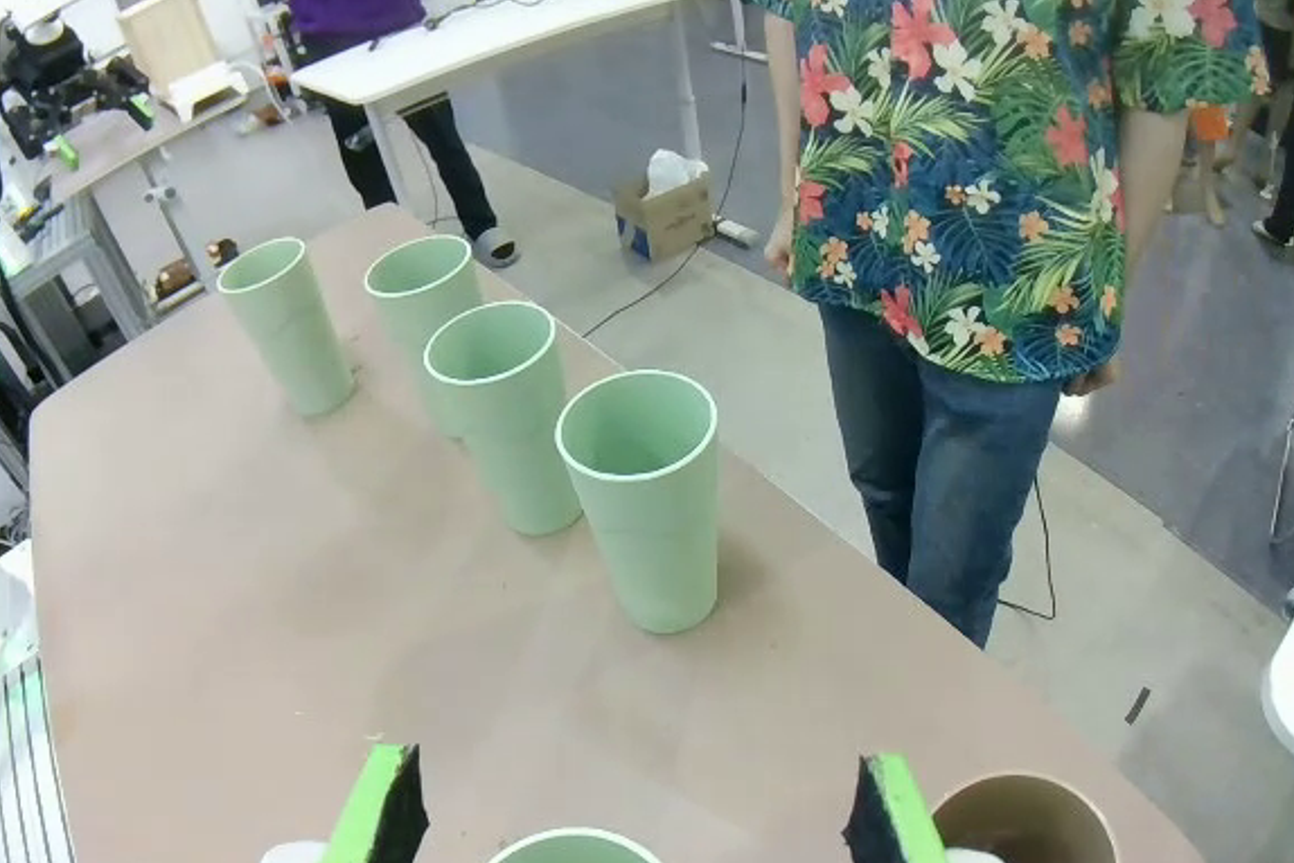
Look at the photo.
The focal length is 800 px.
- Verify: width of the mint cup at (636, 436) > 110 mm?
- no
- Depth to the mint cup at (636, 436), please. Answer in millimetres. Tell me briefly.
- Roughly 484 mm from the viewpoint.
